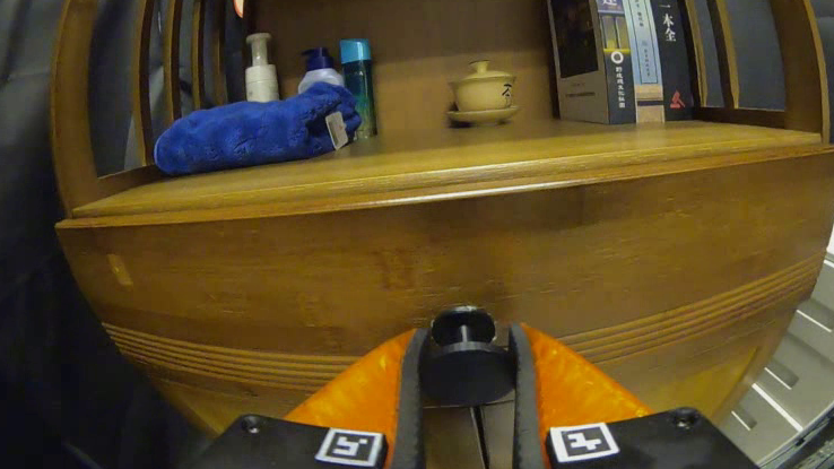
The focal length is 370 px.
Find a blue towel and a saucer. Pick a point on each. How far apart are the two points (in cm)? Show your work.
Blue towel: at (235, 136), depth ≈ 25.4 cm
Saucer: at (486, 115), depth ≈ 43.0 cm
Gap in the image plane ≈ 21.5 cm
Depth gap = 43.0 - 25.4 = 17.6 cm
Straight-line distance = √(gap in the image plane² + depth gap²) = √(21.5² + 17.6²) = 27.8 cm
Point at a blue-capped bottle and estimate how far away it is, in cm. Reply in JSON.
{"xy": [355, 57], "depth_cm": 42.9}
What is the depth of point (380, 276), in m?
0.156
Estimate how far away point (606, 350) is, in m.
0.173
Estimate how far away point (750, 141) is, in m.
0.180
